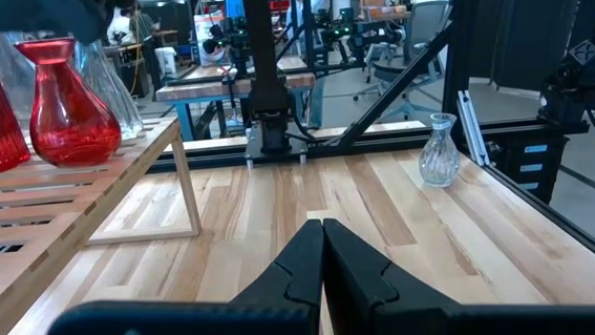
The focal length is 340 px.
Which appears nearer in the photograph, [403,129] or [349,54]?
[403,129]

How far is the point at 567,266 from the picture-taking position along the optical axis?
1.204 ft

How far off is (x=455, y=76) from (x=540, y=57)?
358.4 cm

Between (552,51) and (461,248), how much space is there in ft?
12.783

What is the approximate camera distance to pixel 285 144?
0.705 meters

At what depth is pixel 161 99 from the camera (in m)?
1.686

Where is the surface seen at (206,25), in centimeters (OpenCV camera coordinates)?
(-58.3, -90.3, 217.8)

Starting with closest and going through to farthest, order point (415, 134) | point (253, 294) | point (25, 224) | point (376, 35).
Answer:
point (253, 294)
point (25, 224)
point (415, 134)
point (376, 35)

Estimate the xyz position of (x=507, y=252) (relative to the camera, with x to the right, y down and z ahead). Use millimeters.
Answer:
(247, 100, 396)

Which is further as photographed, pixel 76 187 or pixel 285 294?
pixel 76 187

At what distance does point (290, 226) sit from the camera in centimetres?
48.6

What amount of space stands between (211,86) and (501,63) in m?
3.290

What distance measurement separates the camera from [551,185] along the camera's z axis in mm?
737

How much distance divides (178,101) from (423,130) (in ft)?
4.290

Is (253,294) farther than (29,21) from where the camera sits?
No

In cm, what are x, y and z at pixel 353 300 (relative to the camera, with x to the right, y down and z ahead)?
(1.2, 2.8, 7.0)

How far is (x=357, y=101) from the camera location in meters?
4.161

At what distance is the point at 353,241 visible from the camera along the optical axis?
0.282 feet

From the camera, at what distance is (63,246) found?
0.196 m

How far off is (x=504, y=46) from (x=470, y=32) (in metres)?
3.620

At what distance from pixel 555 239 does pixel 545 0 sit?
12.639ft

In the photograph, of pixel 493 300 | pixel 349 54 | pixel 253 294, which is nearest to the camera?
pixel 253 294

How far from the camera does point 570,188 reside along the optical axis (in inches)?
87.58
